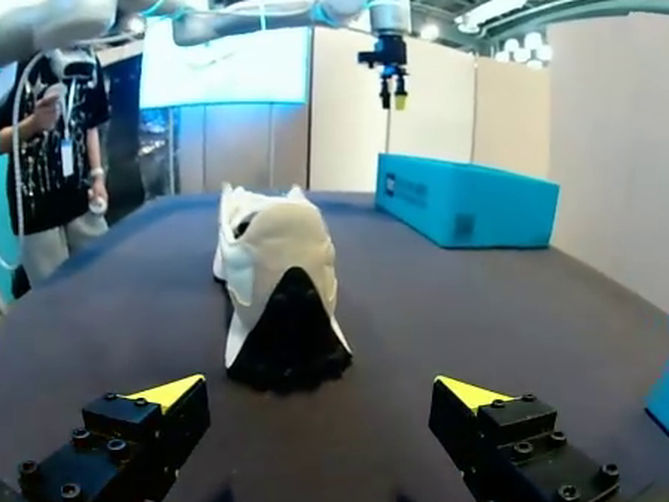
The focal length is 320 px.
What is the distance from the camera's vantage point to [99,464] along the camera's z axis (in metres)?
0.044

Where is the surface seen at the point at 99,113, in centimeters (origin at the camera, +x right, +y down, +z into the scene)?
(-98.3, -60.2, 95.8)

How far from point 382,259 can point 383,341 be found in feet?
0.667

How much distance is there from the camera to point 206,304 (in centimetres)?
30.0

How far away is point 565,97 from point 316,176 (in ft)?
5.636

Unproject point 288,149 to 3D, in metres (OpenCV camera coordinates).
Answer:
(-0.298, -0.668, 1.971)

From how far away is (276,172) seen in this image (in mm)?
2014

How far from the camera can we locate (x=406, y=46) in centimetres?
61.0

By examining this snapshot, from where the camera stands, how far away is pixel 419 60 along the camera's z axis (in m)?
2.113

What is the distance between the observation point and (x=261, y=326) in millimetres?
189

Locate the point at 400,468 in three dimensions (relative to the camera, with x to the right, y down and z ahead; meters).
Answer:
(0.038, 0.119, 0.140)

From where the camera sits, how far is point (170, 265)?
38.5 cm

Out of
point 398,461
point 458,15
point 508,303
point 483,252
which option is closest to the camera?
point 398,461

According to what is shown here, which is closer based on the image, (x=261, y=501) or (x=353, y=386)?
(x=261, y=501)

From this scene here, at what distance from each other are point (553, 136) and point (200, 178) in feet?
7.981

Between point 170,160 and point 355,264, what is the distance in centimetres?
214.1

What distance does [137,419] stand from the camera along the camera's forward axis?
0.202 feet

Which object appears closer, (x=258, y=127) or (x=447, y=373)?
(x=447, y=373)

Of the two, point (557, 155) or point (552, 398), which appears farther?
point (557, 155)

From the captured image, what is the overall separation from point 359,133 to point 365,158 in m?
0.196

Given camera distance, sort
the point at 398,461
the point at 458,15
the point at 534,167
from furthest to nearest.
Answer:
the point at 458,15
the point at 534,167
the point at 398,461

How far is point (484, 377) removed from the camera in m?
0.214

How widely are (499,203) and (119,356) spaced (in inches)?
23.37
